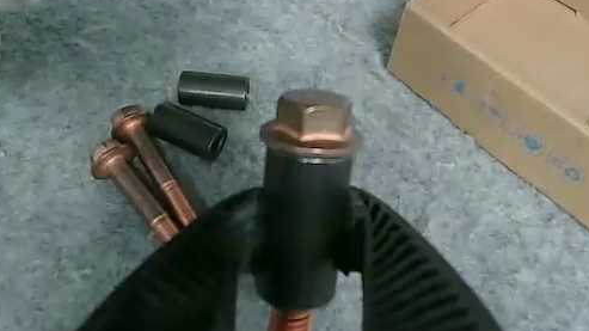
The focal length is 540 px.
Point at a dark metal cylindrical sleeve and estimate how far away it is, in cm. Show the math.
Position in the image: (175, 123)
Endpoints: (151, 113), (223, 147)
Span in the image = √((223 − 151)² + (147 − 113)²) = 80 px
Actual span ≈ 3.7 cm
Distance = focal length × actual span ÷ span in the image = 540 × 3.7 ÷ 80 = 25.0 cm
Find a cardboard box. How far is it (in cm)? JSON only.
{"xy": [525, 42], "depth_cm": 34.4}
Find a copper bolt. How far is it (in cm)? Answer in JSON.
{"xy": [129, 120], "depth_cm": 25.4}
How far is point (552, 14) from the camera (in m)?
0.36
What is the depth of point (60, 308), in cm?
21.0
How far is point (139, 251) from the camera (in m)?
0.23
